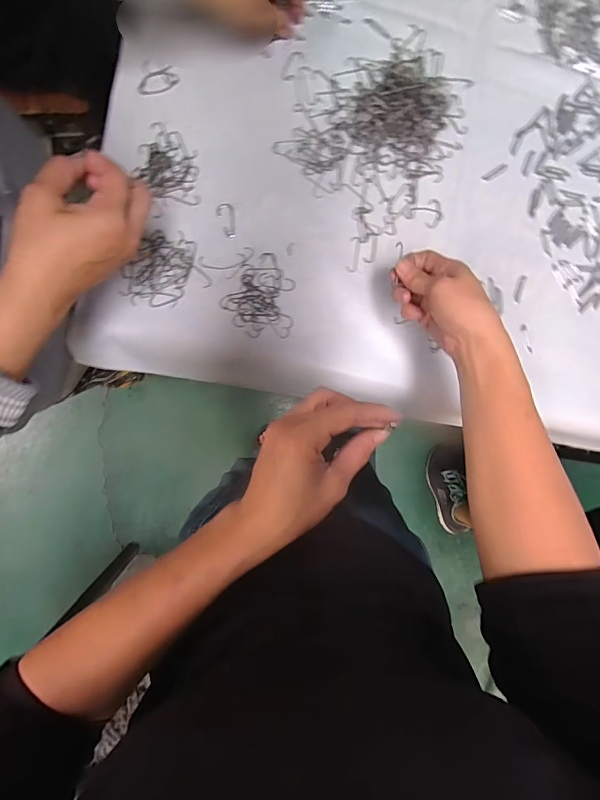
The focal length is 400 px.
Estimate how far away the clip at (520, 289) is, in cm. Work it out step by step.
Edge pixels: (523, 274), (515, 302)
Real size ≈ 3.4 cm
Apparent size = √((523 − 515)² + (302 − 274)²) = 29 px
Depth = focal length × real size ÷ apparent size = 400 × 3.4 ÷ 29 = 46.9 cm
